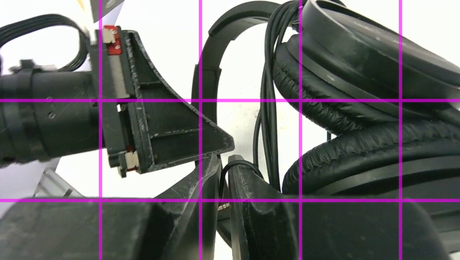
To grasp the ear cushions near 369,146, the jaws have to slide right.
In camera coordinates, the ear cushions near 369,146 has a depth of nine centimetres.
